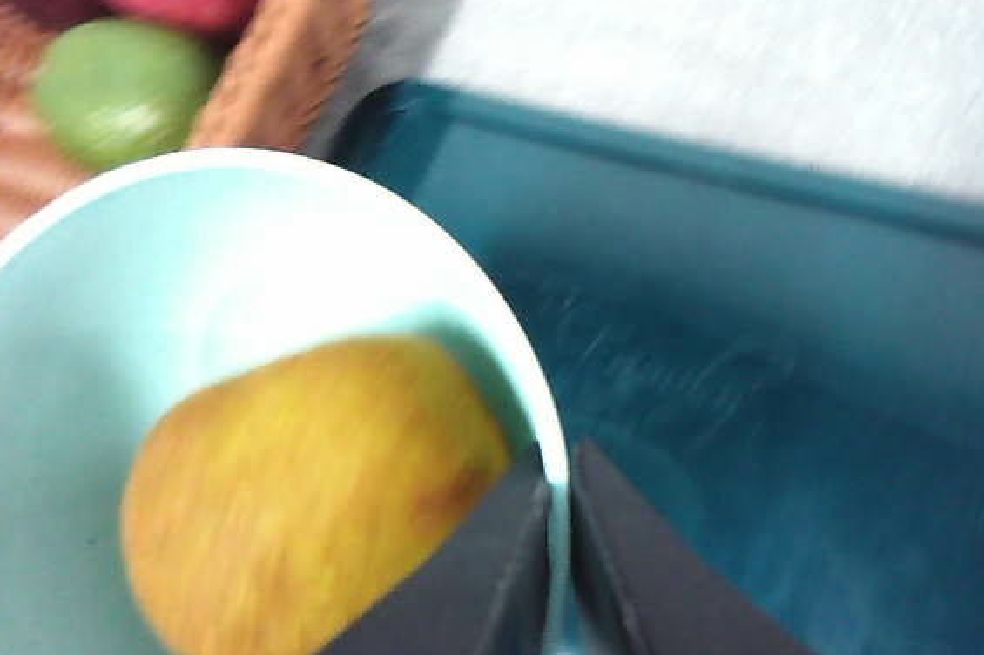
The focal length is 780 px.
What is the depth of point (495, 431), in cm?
14.0
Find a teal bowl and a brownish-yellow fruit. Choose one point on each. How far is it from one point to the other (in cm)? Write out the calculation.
Teal bowl: at (185, 269), depth ≈ 15.5 cm
Brownish-yellow fruit: at (305, 481), depth ≈ 12.5 cm
Offset in the image plane ≈ 4.8 cm
Depth offset = 15.5 − 12.5 = 3.0 cm
Straight-line distance = √(offset in the image plane² + depth offset²) = √(4.8² + 3.0²) = 5.7 cm
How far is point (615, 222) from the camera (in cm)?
26.1
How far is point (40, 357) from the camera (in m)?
0.149
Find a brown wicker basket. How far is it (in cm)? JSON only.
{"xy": [286, 63], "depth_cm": 25.6}
